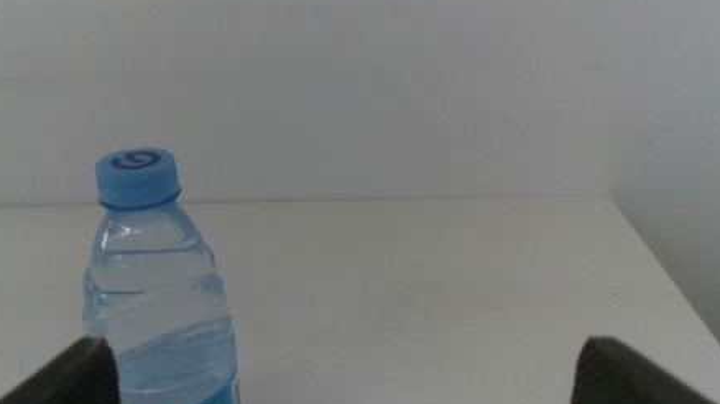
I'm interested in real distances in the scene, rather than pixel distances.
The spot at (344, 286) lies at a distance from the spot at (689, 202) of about 13.5 in.
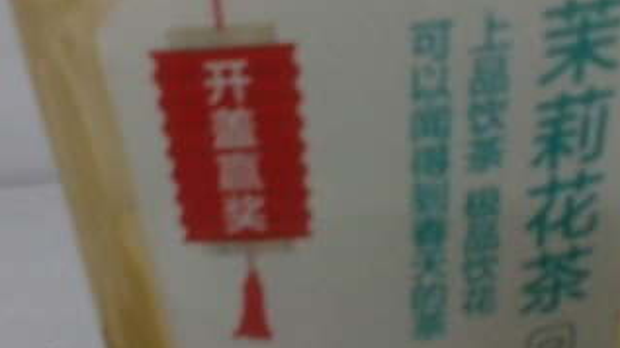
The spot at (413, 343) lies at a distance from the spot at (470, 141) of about 0.8 in.
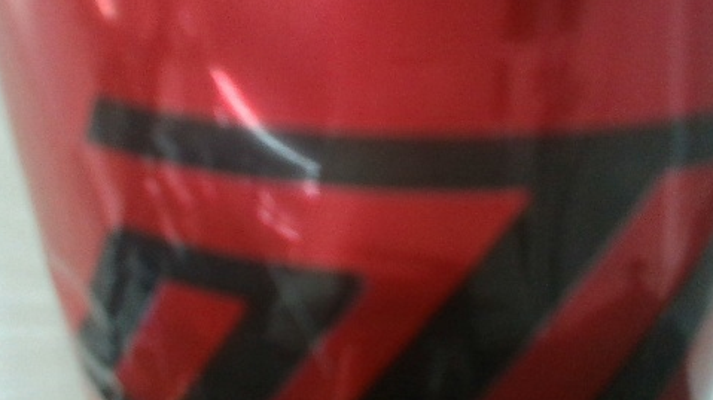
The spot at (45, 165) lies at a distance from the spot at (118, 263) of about 2.2 in.
